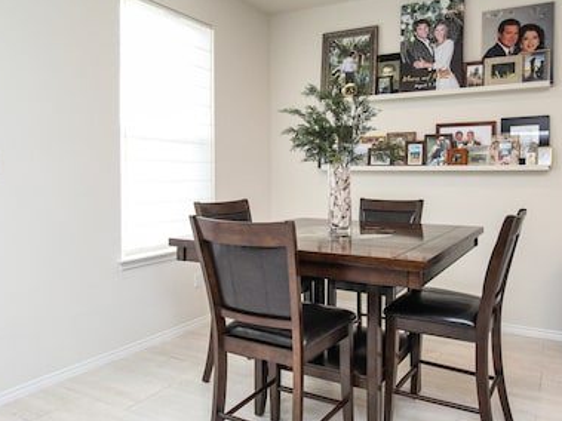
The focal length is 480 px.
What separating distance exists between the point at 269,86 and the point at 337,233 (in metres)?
2.60

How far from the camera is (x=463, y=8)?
357cm

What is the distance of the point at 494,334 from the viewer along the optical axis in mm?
2177

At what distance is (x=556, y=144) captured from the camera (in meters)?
3.33

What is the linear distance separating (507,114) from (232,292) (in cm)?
272

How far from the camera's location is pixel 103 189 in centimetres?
310

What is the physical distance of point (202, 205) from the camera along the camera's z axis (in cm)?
277

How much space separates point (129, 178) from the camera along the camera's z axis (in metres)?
3.30

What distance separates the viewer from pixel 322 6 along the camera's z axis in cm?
427

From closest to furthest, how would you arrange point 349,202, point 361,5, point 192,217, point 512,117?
point 192,217
point 349,202
point 512,117
point 361,5

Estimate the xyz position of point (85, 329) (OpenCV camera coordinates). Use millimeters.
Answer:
(-1184, 725, 3020)

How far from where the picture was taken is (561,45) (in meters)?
3.27

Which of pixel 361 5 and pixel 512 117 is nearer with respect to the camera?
pixel 512 117

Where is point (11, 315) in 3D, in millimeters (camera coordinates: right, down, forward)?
(-1416, 548, 2638)

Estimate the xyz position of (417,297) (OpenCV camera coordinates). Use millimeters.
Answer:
(673, 424, 2306)

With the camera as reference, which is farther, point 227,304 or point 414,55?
point 414,55

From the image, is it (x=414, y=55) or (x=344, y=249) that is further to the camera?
(x=414, y=55)

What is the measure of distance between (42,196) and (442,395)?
2.46 m

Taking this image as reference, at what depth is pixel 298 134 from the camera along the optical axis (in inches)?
94.4

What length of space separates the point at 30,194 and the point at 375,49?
2.83 metres

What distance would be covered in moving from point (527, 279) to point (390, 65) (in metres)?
2.03

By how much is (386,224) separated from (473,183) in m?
1.25

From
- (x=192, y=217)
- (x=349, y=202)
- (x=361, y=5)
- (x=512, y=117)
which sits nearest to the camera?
(x=192, y=217)
